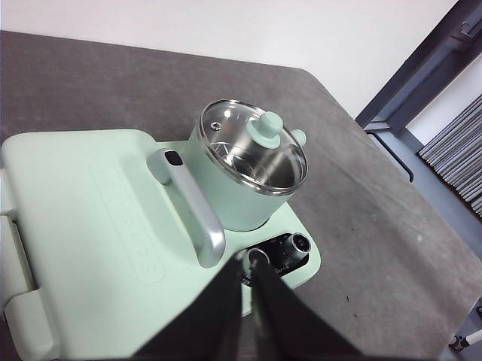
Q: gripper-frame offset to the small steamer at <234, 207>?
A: Left: 15 millimetres; down: 101 millimetres; forward: 266 millimetres.
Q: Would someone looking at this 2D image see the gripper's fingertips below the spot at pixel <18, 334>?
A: No.
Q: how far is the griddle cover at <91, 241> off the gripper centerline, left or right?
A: Left: 141 millimetres.
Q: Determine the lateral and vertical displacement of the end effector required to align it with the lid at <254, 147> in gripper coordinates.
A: Right: 9 millimetres; down: 41 millimetres.
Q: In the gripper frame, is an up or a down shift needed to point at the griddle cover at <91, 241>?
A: Down.
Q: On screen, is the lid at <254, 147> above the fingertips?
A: Yes.
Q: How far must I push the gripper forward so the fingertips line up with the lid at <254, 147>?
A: About 315 millimetres.
